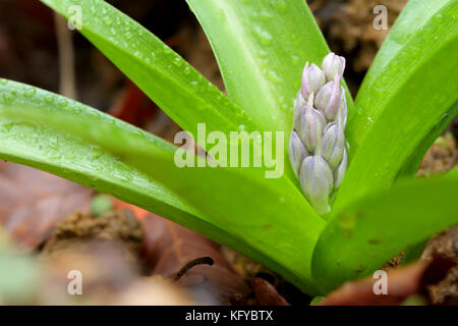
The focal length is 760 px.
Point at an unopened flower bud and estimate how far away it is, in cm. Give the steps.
Position in the image: (310, 125)
Edges: (310, 152), (311, 93)
Apparent size = √((311 − 310)² + (152 − 93)²) = 59 px
Actual size ≈ 1.9 cm
Distance from the camera = focal length × actual size ÷ apparent size = 760 × 1.9 ÷ 59 = 24.5 cm
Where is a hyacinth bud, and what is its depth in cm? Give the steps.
Position in the image: (321, 132)
Edges: (319, 212), (327, 55)
Apparent size = √((327 − 319)² + (212 − 55)²) = 157 px
Actual size ≈ 5.0 cm
Distance from the camera = focal length × actual size ÷ apparent size = 760 × 5.0 ÷ 157 = 24.2 cm
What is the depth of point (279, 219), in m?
0.22
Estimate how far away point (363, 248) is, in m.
0.22
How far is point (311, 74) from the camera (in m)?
0.25
